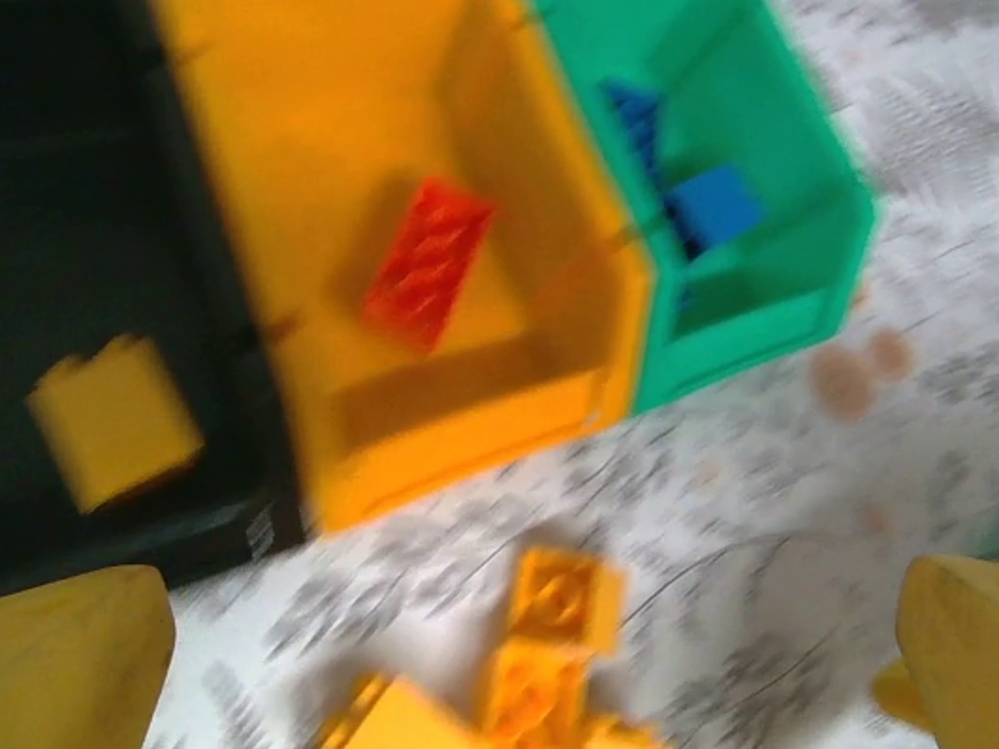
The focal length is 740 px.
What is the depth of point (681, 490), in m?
0.314
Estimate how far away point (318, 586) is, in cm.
25.2
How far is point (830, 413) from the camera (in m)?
0.356
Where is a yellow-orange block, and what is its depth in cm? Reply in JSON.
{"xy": [110, 411], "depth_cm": 21.7}
